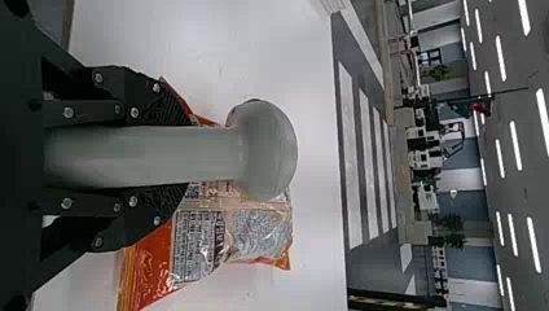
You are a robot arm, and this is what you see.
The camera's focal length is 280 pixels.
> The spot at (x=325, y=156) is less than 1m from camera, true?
yes
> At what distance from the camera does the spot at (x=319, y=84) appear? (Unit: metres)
approximately 0.650m
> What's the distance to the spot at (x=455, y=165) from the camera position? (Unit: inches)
approximately 541.9in
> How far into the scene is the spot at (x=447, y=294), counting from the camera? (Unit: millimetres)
approximately 12901mm
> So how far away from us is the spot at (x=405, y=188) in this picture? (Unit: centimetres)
approximately 682.6cm
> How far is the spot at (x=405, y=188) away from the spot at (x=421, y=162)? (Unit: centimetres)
approximately 221.6cm
